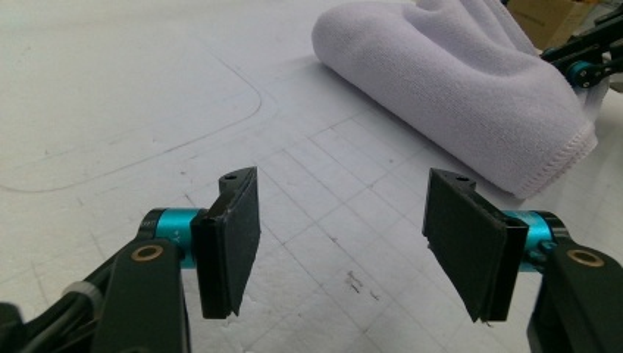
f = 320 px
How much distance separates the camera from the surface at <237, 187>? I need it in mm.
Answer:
87 mm
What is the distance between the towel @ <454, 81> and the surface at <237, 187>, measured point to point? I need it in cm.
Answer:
15.9 cm
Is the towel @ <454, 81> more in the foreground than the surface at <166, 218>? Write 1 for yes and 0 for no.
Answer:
0
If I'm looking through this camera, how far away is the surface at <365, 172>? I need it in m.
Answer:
0.181 m
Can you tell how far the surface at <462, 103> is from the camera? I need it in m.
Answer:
0.187 m
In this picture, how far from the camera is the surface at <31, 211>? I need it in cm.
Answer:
13.1 cm
